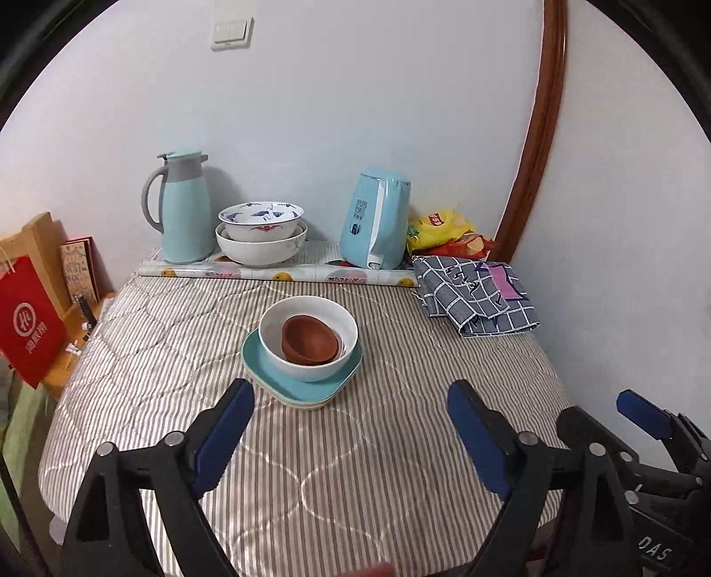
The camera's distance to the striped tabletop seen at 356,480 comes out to 10.4 inches.
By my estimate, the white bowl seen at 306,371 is 11.6 inches from the camera.
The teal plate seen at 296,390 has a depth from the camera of 12.8 inches.
